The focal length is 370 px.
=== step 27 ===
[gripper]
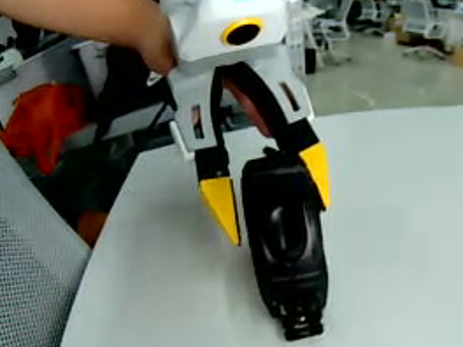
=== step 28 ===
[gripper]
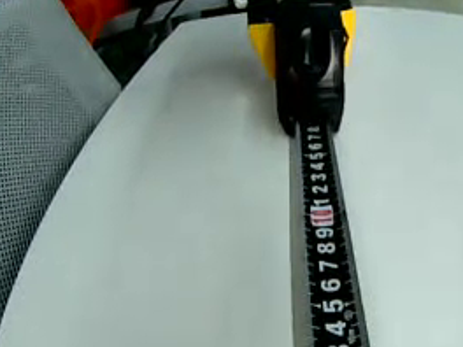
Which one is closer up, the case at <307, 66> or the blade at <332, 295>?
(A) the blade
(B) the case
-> A
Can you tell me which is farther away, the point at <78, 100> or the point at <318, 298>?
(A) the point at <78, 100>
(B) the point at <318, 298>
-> A
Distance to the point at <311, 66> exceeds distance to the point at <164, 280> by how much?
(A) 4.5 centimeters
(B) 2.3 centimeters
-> A
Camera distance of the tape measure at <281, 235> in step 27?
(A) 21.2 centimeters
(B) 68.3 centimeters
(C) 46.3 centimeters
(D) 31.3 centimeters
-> A
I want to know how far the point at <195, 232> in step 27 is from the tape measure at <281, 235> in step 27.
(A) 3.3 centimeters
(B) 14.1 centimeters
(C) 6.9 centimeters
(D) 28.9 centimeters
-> B
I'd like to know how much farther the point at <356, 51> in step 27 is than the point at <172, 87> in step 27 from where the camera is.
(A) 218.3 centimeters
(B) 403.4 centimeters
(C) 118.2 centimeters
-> B
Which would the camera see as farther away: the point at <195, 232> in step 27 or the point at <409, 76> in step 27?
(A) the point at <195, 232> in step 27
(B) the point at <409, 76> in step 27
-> B
